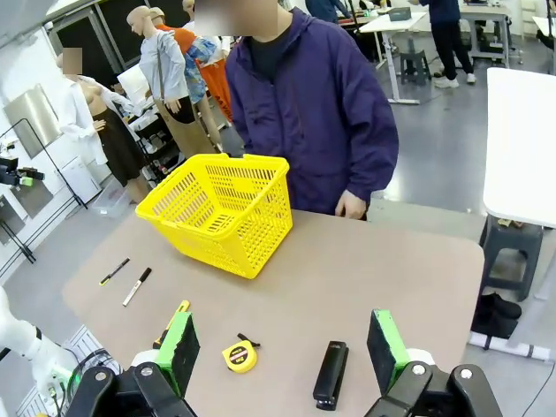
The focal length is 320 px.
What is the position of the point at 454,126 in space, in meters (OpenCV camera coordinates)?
(1.522, -0.713, 2.438)

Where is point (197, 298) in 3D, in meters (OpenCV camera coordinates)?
(-0.211, 0.235, 0.807)

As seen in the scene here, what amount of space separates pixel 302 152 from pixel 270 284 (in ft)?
1.100

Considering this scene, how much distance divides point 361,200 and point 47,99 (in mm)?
4035

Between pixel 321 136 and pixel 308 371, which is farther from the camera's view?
pixel 321 136

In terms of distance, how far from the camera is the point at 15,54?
261.6cm

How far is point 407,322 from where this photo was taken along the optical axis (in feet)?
1.754

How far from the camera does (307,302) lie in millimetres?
667

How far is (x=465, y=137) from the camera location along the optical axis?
7.479 feet

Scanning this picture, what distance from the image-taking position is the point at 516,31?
318.1 cm

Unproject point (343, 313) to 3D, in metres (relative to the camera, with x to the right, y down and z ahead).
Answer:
(0.131, 0.208, 0.610)

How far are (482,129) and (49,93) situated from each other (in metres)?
4.647

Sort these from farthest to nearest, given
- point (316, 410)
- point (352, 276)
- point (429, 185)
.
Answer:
point (429, 185), point (352, 276), point (316, 410)

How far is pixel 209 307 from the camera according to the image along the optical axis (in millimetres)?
767

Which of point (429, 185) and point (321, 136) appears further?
point (429, 185)

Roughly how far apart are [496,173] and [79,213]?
4.283 m

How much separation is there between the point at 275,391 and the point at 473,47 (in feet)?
13.552

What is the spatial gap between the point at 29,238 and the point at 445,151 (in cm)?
456.8

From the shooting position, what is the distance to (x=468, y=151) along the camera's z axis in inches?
84.40

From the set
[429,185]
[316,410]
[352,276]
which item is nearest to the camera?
[316,410]

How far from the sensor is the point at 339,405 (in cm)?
46.6

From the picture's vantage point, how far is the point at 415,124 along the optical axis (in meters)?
2.696
